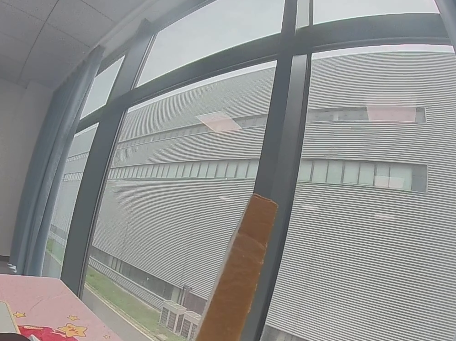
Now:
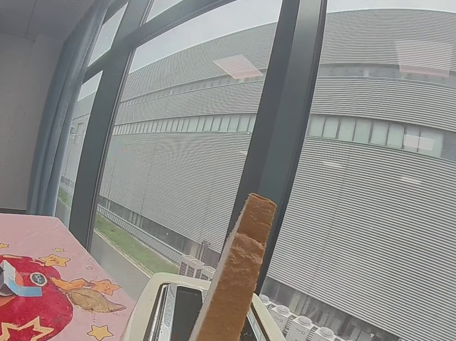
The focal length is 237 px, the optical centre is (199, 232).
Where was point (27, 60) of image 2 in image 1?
[18, 105]
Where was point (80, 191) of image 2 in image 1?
[73, 245]
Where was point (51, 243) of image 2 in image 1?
[63, 311]
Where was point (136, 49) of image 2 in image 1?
[129, 108]
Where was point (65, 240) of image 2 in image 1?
[74, 306]
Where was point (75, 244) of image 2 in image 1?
[86, 311]
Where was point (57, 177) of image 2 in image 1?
[47, 227]
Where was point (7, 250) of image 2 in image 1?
[25, 320]
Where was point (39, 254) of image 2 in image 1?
[57, 324]
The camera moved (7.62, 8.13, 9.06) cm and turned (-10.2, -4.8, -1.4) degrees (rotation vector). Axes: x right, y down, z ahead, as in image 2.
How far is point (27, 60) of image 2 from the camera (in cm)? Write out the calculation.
Match in image 1: (18, 105)
Lens distortion: too large to triangulate
Estimated depth ≈ 255.9 cm
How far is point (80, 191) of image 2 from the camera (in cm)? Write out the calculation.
Match in image 1: (73, 245)
Lens distortion: too large to triangulate
Estimated depth ≈ 164.4 cm
